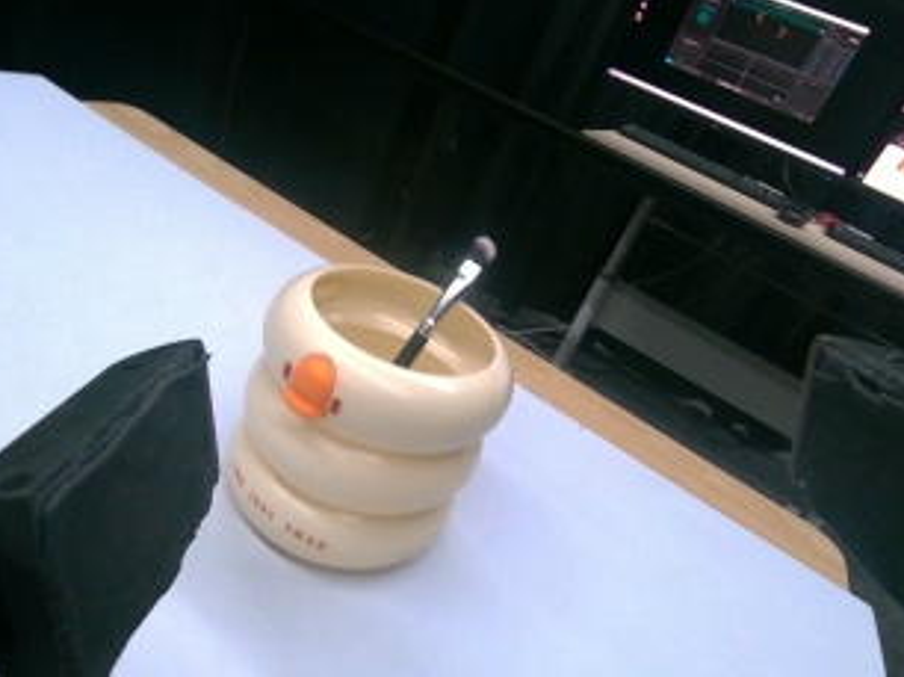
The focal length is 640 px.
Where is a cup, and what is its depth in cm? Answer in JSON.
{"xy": [364, 418], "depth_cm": 22.2}
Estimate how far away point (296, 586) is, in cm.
25.2
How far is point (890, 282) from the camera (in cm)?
109.2
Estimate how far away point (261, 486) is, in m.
0.252
